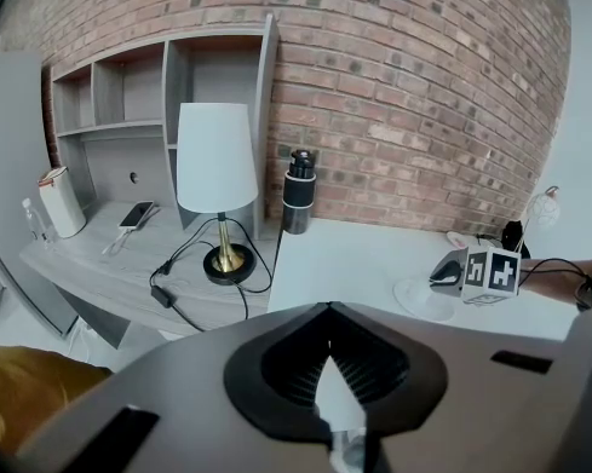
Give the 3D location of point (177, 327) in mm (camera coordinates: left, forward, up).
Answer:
(246, 339, -188)

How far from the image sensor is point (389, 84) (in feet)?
1.251

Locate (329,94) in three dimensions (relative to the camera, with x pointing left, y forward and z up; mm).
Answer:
(-85, 427, 406)

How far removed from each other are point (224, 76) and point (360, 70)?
39.3 cm

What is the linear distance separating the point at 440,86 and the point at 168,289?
0.958 meters

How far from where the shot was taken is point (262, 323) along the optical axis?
8.9 centimetres

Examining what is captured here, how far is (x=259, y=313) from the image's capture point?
388mm

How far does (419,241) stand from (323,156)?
0.488m

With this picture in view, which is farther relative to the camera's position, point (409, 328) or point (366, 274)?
point (366, 274)

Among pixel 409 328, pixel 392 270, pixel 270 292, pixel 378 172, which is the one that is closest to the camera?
pixel 409 328

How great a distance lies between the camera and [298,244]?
550 millimetres

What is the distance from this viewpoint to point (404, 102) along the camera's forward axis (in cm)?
40.5

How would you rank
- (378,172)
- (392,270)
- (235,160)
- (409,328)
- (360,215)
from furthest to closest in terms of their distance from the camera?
(360,215) → (378,172) → (392,270) → (235,160) → (409,328)

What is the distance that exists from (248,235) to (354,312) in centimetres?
53.8

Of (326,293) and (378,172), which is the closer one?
(326,293)

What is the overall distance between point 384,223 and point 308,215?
33.7 cm

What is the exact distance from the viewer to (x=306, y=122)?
485 mm

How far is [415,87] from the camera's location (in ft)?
1.217

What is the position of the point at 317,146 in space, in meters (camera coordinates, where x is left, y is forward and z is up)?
(-0.063, 0.527, 0.280)

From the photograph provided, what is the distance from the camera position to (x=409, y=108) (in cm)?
41.3

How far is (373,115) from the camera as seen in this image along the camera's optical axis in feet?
1.464

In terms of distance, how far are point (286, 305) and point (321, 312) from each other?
12.16 inches

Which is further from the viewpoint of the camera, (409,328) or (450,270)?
(450,270)
